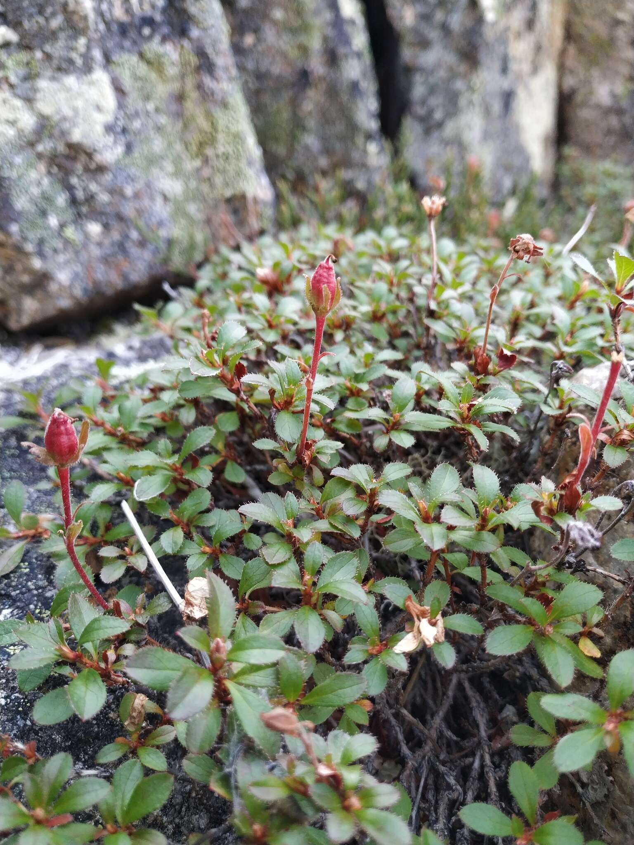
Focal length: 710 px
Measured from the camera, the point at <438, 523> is 13 centimetres away.
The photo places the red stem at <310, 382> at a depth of 14 centimetres.
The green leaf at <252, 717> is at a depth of 11 centimetres.
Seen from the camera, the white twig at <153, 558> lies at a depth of 14 centimetres.
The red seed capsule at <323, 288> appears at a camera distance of 13 centimetres.
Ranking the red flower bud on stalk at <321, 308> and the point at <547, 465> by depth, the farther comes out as the point at <547, 465>.
